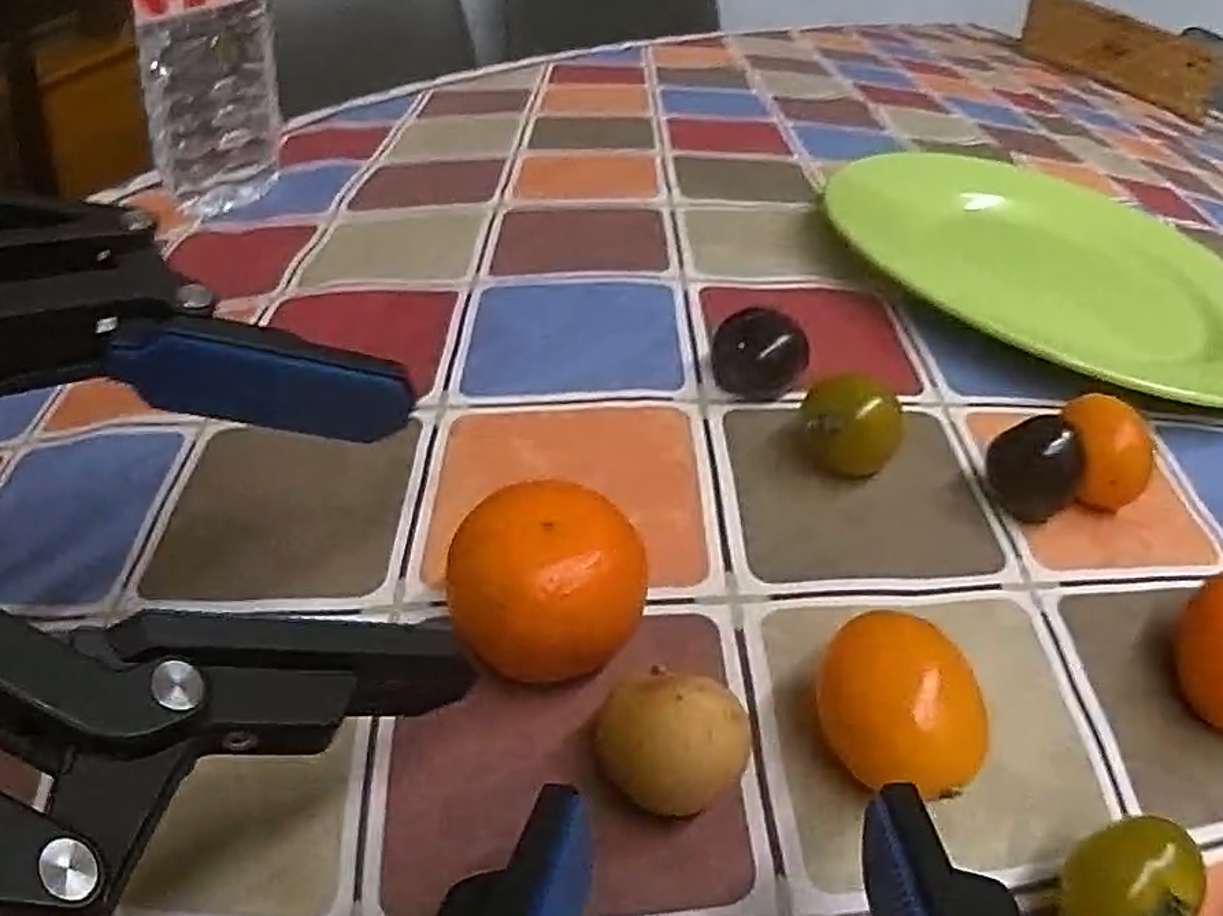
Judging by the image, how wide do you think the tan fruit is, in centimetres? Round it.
3 centimetres

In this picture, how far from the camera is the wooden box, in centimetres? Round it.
78 centimetres

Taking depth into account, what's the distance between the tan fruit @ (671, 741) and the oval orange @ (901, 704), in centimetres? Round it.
4 centimetres

